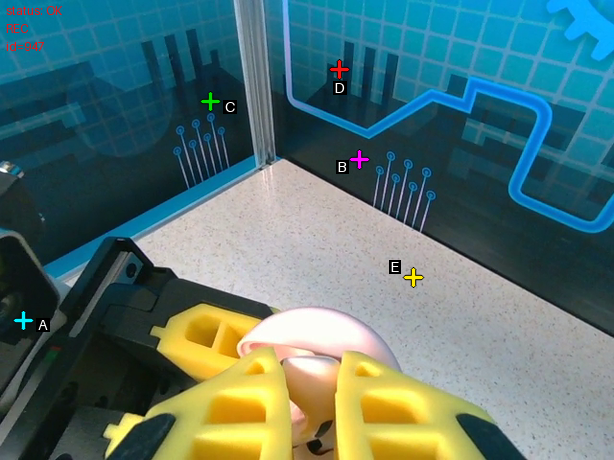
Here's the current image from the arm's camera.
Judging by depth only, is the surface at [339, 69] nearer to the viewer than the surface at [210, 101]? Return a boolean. True
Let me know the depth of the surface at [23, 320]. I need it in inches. Roughly 3.7 inches from the viewpoint.
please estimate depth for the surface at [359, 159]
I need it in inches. It's about 29.1 inches away.
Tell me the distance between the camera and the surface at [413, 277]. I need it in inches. 25.0 inches, roughly.
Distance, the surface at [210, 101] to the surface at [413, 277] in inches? Around 20.8 inches.
